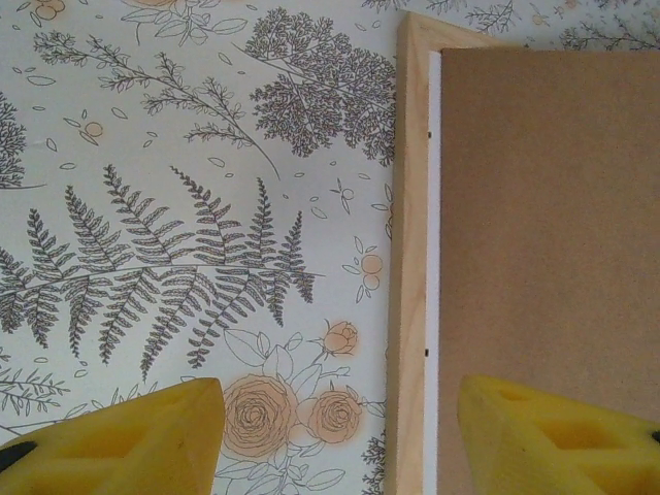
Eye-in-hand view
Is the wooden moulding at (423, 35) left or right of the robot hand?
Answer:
right
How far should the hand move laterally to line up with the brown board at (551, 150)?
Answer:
right: 13 cm
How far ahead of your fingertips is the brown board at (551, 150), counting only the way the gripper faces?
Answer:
18 cm
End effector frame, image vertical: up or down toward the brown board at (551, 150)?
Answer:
up
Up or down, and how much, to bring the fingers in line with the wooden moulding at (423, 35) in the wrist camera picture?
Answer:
up: 8 cm
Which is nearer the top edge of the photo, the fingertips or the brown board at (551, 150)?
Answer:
the brown board at (551, 150)
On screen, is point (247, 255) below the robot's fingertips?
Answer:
no
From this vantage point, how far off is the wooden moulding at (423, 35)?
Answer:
25 cm
